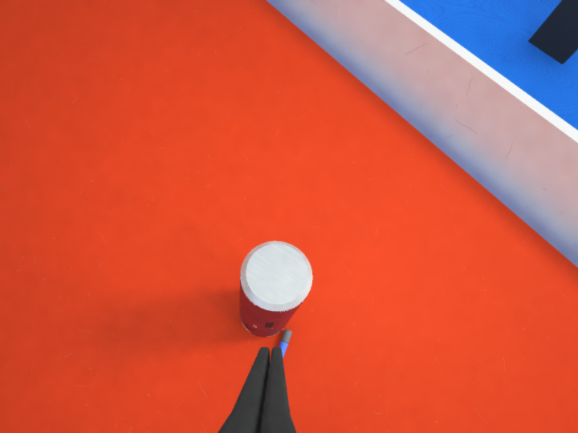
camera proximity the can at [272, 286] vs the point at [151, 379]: the can at [272, 286]
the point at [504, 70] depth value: 84.1 in
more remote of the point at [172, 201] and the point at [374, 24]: the point at [374, 24]
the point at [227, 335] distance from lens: 13.3 in
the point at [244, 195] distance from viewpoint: 16.5 in
